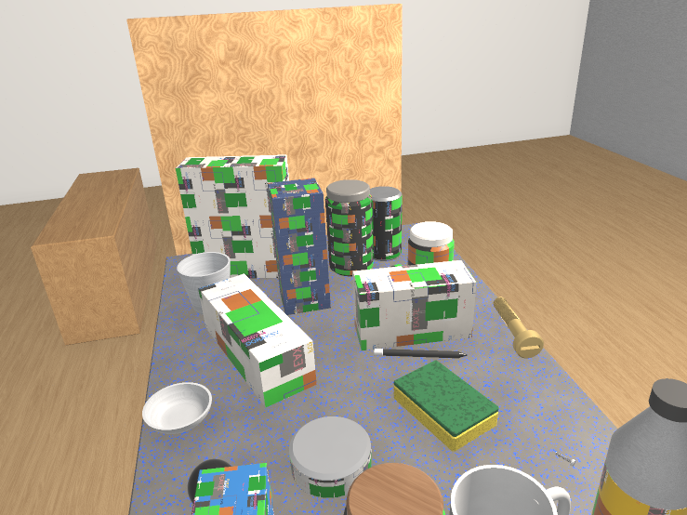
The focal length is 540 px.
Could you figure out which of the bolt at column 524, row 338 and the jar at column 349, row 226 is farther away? The jar
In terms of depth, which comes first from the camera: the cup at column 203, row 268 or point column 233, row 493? Point column 233, row 493
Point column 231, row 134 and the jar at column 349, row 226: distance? 0.441 m
